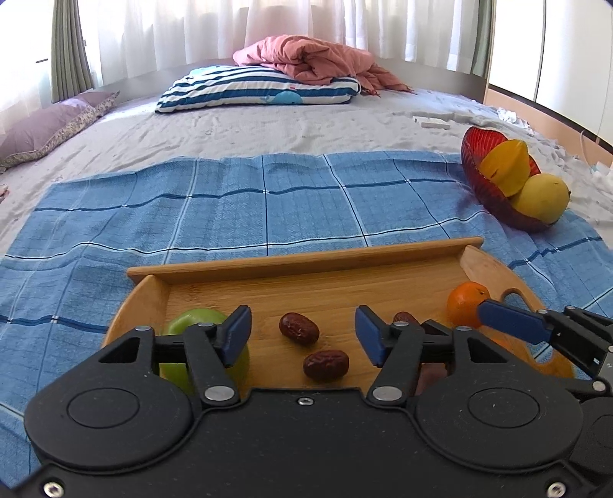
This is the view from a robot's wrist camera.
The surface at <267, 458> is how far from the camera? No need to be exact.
0.04 meters from the camera.
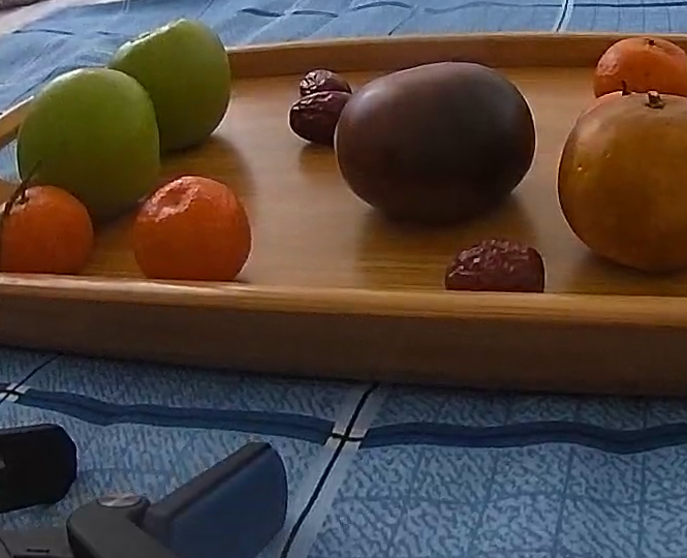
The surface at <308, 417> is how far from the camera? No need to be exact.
0.19 meters from the camera.
